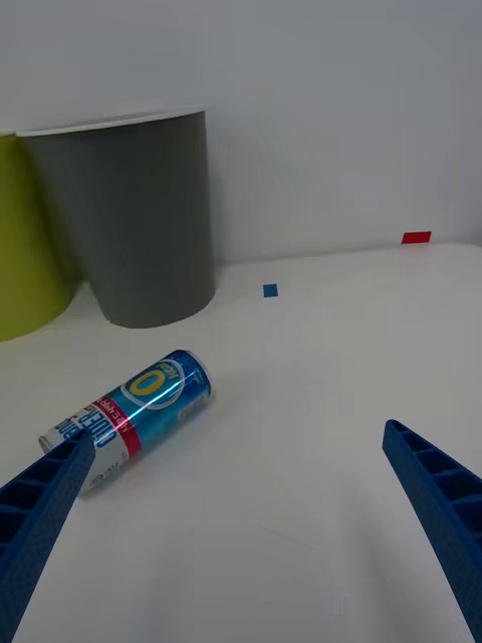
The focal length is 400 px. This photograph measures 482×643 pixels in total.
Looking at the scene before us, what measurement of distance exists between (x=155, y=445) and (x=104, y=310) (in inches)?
9.34

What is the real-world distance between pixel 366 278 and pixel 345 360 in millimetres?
189

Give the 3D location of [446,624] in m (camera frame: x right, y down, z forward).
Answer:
(0.108, 0.155, 0.202)

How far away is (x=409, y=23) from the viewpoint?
1.556ft

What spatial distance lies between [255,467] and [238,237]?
0.406 m

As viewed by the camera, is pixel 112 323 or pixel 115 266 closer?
pixel 115 266

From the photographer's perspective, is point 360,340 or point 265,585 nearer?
point 265,585

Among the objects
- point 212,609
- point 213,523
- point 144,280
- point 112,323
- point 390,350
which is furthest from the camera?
point 112,323

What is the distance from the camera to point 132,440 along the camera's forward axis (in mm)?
293

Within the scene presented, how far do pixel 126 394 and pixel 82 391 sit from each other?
114 millimetres

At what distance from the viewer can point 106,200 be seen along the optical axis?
39.3 centimetres

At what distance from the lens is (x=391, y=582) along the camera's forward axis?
220 millimetres

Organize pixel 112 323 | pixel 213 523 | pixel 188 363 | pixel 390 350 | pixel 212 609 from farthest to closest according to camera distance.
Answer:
pixel 112 323 → pixel 390 350 → pixel 188 363 → pixel 213 523 → pixel 212 609

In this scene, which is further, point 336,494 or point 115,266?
point 115,266

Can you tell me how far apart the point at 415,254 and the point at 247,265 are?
0.255 metres

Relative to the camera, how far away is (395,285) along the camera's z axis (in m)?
0.516

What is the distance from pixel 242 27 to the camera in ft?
1.561

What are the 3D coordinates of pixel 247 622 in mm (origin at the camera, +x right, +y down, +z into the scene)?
(6, 161, 211)

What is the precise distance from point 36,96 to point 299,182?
37.3cm

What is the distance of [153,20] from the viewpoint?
47.2 centimetres

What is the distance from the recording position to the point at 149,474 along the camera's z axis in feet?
0.987

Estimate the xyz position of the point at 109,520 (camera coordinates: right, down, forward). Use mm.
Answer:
(-88, 136, 271)

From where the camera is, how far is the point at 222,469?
29.9 centimetres
